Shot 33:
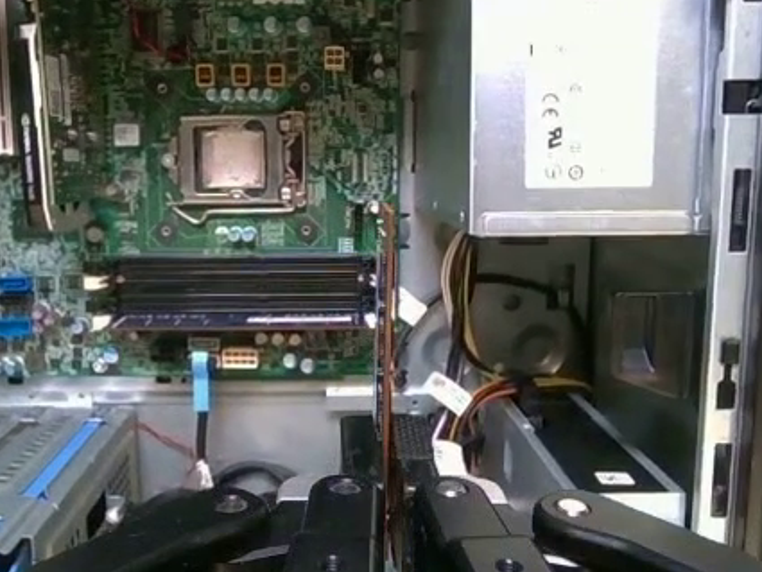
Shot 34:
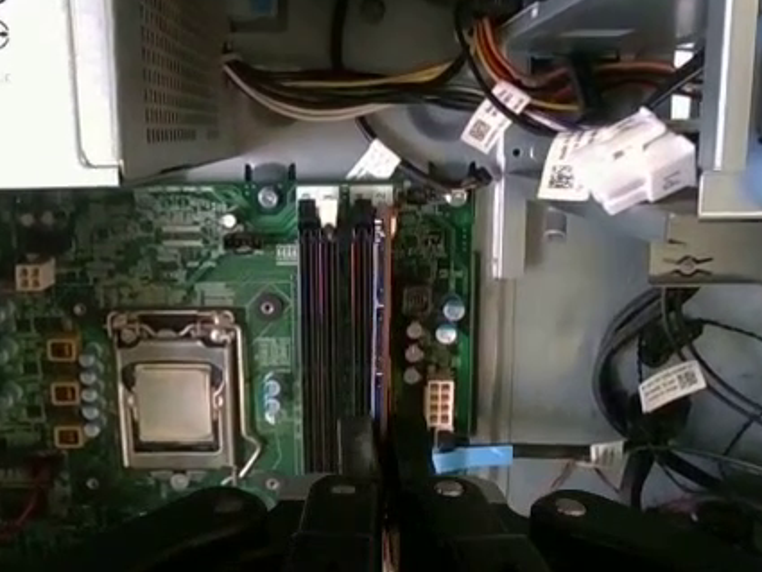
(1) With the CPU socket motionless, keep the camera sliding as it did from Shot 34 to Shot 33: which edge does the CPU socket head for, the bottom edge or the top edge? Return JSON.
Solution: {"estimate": "the top edge"}
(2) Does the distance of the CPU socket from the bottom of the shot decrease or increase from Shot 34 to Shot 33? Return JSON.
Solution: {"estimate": "increase"}
